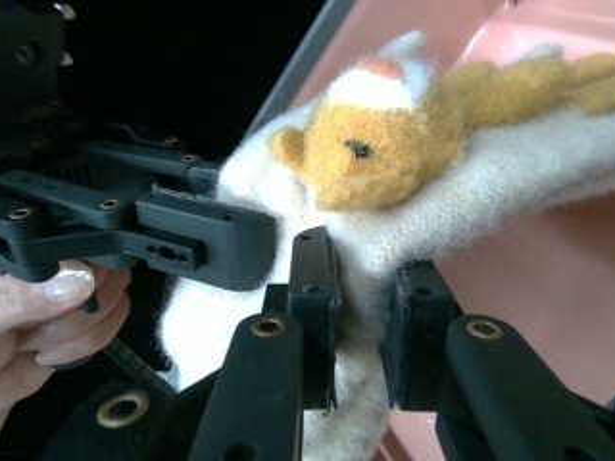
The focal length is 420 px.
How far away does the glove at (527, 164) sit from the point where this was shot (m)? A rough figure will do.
0.09 metres.
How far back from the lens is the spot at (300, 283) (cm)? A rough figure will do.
8 centimetres.
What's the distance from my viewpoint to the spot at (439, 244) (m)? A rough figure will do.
0.09 metres.
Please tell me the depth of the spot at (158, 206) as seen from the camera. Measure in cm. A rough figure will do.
12 centimetres.
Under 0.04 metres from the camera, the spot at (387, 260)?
No.
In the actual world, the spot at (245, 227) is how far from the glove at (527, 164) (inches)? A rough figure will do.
3 inches.
